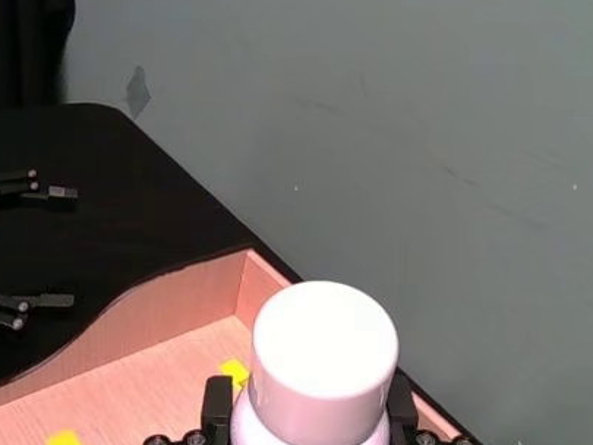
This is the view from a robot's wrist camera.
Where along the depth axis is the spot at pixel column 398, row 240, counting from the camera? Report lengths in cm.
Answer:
It's about 48.9 cm away.
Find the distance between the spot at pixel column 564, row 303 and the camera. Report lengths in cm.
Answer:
I'd estimate 38.9 cm.
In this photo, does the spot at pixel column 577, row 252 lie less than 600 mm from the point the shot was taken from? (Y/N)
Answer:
Y
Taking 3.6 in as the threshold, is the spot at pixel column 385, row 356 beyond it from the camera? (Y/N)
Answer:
Y
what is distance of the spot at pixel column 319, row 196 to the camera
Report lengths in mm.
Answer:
I'd estimate 553 mm.
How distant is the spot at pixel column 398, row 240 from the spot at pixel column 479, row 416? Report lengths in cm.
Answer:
~15.4 cm
